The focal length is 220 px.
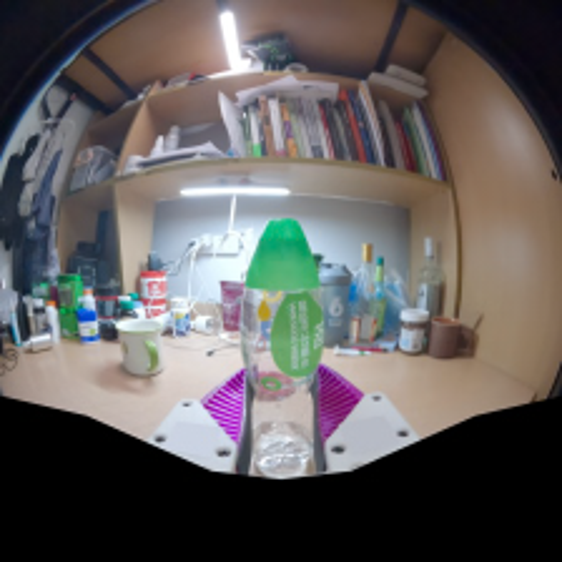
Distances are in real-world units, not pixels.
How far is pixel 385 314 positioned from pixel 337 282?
20.0 centimetres

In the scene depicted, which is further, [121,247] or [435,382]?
[121,247]

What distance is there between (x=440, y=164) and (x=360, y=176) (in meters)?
0.275

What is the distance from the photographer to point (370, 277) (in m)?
0.541

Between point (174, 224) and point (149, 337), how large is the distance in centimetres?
60.5

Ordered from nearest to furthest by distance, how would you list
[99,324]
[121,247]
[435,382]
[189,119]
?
[435,382] < [99,324] < [121,247] < [189,119]

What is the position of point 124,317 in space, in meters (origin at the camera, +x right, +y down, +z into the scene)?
(-0.388, 0.093, 0.435)

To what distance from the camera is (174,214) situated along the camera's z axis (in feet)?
2.570

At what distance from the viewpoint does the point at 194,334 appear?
60.1cm

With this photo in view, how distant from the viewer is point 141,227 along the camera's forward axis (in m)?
0.648

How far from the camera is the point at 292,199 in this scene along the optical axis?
31.82 inches

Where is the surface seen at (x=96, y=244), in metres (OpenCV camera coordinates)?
(-0.689, -0.131, 0.587)

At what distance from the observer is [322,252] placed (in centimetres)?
81.5

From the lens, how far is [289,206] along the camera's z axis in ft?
2.658

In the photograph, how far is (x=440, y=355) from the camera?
40.1cm

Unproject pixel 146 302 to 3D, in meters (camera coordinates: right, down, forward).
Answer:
(-0.430, 0.072, 0.607)

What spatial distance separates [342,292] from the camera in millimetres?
537

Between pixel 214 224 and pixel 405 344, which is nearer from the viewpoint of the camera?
pixel 405 344

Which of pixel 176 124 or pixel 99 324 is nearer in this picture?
pixel 99 324

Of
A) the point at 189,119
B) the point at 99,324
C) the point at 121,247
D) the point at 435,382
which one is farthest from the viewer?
the point at 189,119

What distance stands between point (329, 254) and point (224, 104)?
64.8cm

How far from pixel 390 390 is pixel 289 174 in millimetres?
532

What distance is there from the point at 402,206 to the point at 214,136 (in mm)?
833
